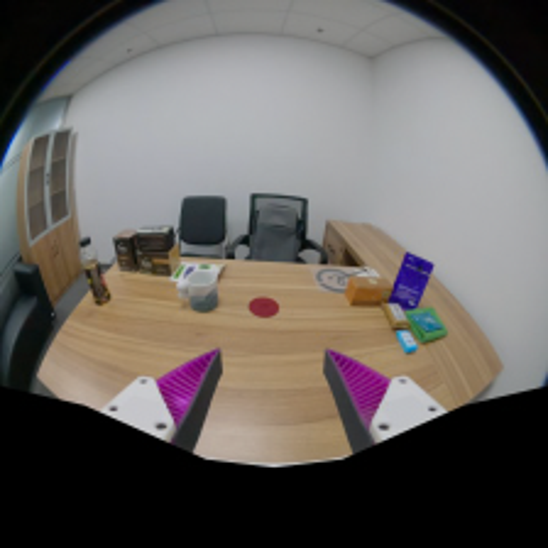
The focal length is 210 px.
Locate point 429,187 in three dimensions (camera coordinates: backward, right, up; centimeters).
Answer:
(-97.5, 95.1, 52.9)

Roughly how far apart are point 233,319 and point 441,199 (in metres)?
1.249

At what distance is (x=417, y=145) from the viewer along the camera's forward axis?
995 mm

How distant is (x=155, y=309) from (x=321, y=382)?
50.0cm

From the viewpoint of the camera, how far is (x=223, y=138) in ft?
5.006

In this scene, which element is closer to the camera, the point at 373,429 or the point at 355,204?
the point at 373,429

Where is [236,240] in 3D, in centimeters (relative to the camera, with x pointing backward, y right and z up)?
(-137.6, -25.8, 20.9)

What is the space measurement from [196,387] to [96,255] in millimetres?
646

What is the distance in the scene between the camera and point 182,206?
1.546m

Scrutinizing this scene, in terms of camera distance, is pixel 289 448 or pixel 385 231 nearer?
pixel 289 448

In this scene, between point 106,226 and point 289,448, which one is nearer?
point 289,448

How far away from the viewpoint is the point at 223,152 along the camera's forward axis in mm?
1594

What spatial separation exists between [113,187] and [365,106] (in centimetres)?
262.1

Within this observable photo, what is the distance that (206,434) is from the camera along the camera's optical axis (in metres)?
0.290

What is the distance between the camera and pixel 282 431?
0.315 meters

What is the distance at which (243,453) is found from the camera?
266mm

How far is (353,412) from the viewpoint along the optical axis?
0.078m

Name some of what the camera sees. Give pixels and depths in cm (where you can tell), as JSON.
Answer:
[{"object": "tall cabinet", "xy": [52, 192]}, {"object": "brown box", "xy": [145, 248], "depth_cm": 65.7}, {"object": "purple packet", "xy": [412, 280], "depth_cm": 64.5}, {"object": "wooden table", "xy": [270, 363], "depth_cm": 46.2}, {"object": "pale container", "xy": [199, 287], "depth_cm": 53.8}]
